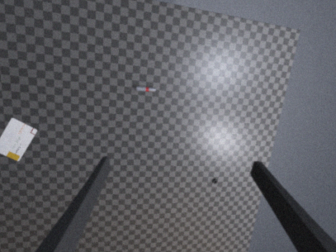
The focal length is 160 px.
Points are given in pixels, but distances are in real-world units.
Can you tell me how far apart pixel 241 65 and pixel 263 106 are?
136mm

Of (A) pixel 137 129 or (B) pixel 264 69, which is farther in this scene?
(B) pixel 264 69

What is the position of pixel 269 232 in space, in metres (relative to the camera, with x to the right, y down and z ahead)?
(1.022, 1.069, 1.666)

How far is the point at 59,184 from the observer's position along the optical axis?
380mm

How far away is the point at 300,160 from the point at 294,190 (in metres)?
0.31

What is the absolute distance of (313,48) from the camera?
127.1 centimetres

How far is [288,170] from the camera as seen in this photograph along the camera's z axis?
1522 millimetres

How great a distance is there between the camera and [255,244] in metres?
1.67

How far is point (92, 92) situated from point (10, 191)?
304mm

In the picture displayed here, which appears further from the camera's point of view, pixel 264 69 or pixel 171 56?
pixel 264 69

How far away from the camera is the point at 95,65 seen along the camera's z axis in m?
0.33

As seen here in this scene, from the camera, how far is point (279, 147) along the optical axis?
4.715 ft

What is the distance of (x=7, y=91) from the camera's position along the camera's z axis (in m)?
0.31

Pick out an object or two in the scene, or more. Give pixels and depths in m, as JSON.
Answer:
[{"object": "card", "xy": [15, 140], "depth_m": 0.336}, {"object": "battery", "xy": [145, 89], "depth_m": 0.356}]

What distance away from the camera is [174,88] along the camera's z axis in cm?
37.9

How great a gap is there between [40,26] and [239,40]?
1.449ft

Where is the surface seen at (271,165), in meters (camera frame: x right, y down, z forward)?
(0.940, 0.352, 1.469)
